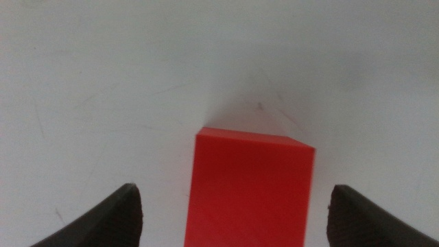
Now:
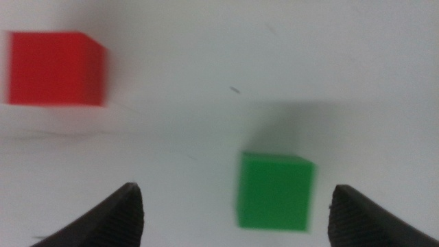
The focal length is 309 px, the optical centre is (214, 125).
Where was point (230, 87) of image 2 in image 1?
out of view
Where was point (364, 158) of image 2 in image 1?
out of view
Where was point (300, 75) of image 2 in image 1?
out of view
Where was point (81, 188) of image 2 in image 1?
out of view
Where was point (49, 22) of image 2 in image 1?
out of view
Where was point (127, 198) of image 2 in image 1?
on the gripper
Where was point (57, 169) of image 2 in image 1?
out of view
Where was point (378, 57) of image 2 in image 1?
out of view
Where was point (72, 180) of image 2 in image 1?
out of view
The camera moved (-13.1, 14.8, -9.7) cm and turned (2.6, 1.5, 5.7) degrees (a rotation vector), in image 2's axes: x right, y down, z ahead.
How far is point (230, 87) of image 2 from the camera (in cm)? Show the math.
Same point in image 1: out of view, so can't triangulate
Depth ≈ 26.3 cm
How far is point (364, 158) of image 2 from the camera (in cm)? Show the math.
Same point in image 1: out of view, so can't triangulate
Depth ≈ 26.6 cm
